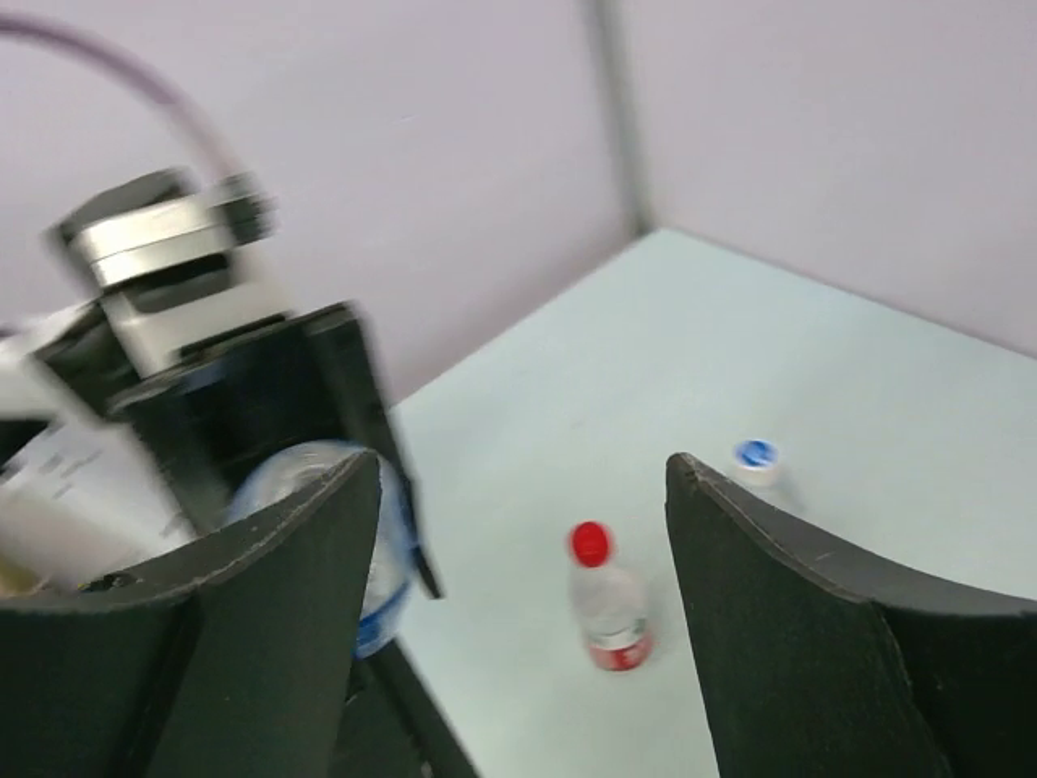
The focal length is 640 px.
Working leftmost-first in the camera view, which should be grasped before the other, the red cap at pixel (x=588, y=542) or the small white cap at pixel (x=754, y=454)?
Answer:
the red cap
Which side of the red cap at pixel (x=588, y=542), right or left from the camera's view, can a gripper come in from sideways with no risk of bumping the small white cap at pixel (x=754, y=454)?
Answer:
left
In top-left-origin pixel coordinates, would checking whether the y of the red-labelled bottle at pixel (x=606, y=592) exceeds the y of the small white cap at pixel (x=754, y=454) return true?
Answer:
yes
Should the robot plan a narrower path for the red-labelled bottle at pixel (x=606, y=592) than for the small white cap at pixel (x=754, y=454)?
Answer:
no
